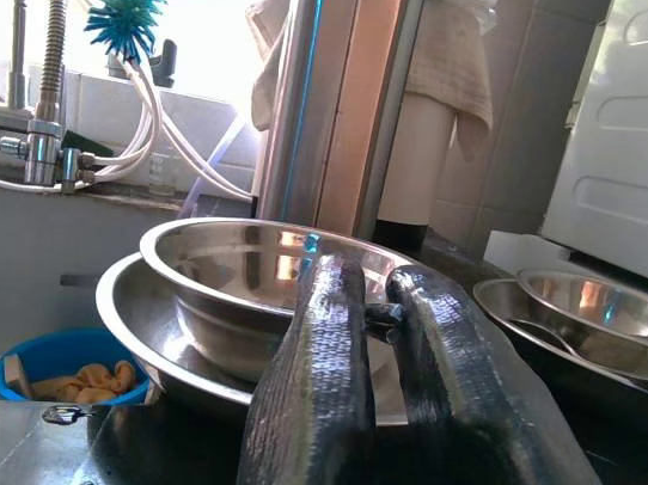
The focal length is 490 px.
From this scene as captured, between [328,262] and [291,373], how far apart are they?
0.113 ft

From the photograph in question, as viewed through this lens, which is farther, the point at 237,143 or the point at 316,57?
the point at 237,143

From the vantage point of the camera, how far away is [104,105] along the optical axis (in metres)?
0.580

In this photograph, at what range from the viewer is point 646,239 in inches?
17.78

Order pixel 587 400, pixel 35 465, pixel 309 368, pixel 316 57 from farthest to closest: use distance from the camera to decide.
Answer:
pixel 316 57, pixel 587 400, pixel 35 465, pixel 309 368

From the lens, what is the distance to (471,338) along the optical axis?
69 millimetres

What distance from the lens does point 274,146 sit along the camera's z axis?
0.416 m

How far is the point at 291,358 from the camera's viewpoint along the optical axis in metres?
0.065

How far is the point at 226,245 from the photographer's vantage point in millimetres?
263

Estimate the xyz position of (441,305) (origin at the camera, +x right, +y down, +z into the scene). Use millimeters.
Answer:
(19, 10, 78)

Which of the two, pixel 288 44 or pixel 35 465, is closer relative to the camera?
pixel 35 465

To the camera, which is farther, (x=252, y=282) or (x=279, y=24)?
(x=279, y=24)

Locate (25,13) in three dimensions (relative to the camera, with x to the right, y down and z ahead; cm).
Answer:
(-31.7, -24.3, 50.7)

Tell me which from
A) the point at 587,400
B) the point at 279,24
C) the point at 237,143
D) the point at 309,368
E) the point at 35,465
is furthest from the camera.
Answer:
the point at 237,143

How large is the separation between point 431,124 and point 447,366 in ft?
1.628

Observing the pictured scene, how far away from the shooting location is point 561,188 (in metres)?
0.573

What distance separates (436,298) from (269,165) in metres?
0.357

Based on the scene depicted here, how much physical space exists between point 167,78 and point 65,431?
0.527 meters

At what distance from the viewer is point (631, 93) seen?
0.486m

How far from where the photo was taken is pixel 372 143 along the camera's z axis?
412mm

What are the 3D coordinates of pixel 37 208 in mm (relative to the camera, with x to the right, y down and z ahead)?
(-321, -38, 533)

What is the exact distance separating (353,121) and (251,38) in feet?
0.664

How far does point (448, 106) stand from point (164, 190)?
0.349 metres
